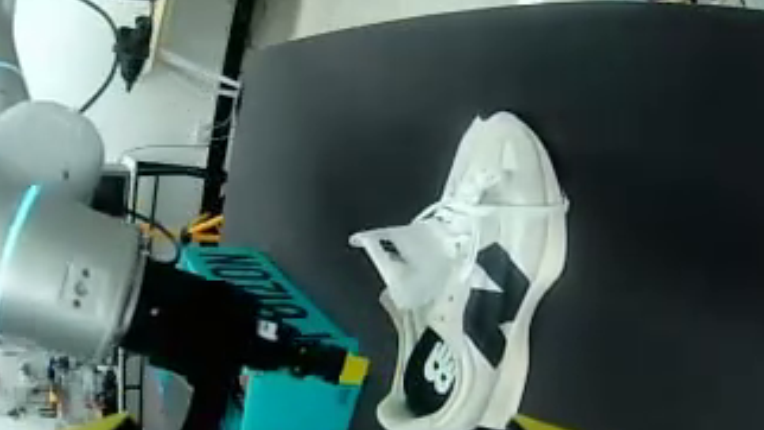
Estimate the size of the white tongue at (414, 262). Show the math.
True size ≈ 6.0 cm
Edges: (389, 229), (438, 293)
Size in the image = √((438 - 389)² + (293 - 229)²) = 81 px
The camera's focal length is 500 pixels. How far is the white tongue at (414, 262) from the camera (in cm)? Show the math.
Depth = focal length · true size / size in the image = 500 · 6.0 / 81 = 37.0 cm
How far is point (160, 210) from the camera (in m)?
3.286
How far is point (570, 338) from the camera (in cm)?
37.0
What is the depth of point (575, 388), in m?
0.360
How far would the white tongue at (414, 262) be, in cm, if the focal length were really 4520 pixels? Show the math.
Depth = focal length · true size / size in the image = 4520 · 6.0 / 81 = 334.8 cm
